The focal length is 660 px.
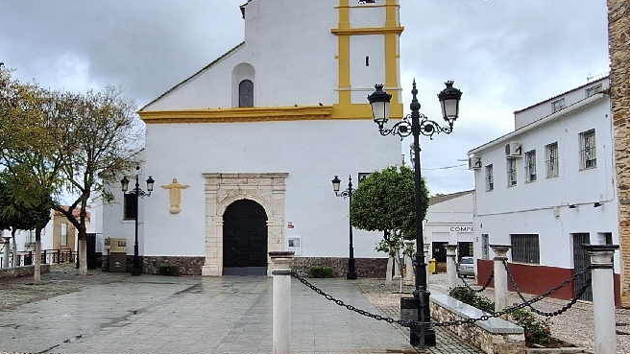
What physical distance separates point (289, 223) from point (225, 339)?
56.2 feet

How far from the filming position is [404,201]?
2108 centimetres

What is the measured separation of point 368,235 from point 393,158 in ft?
10.7

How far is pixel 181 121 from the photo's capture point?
88.6 feet

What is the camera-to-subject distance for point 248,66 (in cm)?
2829

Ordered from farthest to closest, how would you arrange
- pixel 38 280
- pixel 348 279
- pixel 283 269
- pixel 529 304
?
pixel 348 279
pixel 38 280
pixel 529 304
pixel 283 269

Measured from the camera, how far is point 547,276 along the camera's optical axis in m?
17.0

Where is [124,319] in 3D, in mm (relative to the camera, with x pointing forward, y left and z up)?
(11529, 3447, -2571)

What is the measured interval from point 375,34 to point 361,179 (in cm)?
719

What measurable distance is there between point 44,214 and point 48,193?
2.57 meters

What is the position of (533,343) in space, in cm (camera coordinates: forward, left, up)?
(847, -266, -207)

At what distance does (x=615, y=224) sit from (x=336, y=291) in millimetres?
7938

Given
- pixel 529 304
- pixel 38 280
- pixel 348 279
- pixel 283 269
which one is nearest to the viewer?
pixel 283 269

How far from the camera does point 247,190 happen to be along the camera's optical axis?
26751 mm

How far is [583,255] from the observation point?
16.0 meters

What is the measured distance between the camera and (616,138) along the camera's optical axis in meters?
14.5

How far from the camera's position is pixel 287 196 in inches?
1052

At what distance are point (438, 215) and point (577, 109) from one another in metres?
31.5

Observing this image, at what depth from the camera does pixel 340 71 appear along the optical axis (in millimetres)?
27541

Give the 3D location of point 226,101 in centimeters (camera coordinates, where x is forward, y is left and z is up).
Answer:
(2745, 380, 317)

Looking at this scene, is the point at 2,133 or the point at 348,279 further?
the point at 348,279

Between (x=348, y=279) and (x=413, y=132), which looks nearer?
(x=413, y=132)
